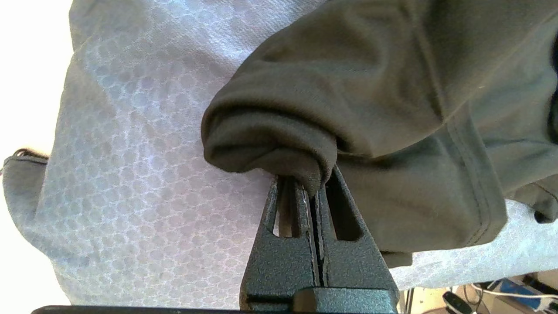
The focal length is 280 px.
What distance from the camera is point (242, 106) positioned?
4.49 inches

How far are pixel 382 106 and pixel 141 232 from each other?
0.442ft

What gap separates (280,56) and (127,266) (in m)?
0.134

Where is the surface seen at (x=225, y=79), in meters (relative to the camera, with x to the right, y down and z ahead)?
(-0.024, -0.038, 0.130)

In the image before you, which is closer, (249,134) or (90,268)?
(249,134)

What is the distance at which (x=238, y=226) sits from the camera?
5.88 inches

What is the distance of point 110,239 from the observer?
0.145m

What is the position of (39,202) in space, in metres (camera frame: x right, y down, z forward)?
(-0.131, 0.023, 0.154)

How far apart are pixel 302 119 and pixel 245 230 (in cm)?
7.2

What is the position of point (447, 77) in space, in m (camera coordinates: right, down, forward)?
(0.083, -0.041, 0.136)

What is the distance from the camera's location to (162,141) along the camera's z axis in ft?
0.436

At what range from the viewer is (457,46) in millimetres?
132

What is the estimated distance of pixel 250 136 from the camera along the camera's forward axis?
114 millimetres

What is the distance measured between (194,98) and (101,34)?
0.178ft

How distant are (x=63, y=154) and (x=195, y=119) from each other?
7.5 cm

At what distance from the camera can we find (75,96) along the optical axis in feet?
0.471

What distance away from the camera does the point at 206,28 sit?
124 millimetres

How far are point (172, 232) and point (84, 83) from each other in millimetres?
86

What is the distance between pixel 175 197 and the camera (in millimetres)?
139
